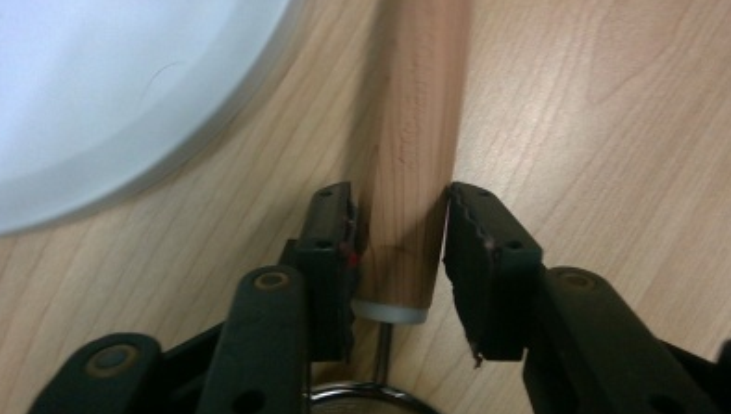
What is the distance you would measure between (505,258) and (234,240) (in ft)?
0.262

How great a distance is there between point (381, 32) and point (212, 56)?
0.049 m

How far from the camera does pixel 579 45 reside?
123 millimetres

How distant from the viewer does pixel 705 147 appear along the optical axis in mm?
128

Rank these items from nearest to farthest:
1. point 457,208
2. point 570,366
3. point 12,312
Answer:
point 570,366 → point 457,208 → point 12,312

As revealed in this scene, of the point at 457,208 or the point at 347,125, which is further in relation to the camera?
the point at 347,125

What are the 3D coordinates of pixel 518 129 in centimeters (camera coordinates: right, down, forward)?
(4.7, -2.4, 12.3)

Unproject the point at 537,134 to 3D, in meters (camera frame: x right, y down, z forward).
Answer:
(0.053, -0.022, 0.124)

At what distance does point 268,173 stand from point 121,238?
4.7 cm

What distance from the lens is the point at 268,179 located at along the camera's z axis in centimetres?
11.9

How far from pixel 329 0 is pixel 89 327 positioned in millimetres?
119

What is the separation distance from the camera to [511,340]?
0.252 ft

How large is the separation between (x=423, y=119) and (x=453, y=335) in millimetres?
69

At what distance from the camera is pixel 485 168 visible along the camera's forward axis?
12.3cm

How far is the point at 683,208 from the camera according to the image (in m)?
0.128

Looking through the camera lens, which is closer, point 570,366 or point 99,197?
point 570,366

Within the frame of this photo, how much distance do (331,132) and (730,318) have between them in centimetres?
14.2

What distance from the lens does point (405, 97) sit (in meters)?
0.100

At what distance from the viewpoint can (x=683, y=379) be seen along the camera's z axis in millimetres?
50

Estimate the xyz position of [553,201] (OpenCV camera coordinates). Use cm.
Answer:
(5.8, -0.2, 12.5)

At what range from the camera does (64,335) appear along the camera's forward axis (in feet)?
0.383

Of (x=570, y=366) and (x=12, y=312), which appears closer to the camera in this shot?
(x=570, y=366)

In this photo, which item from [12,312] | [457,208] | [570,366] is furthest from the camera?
[12,312]
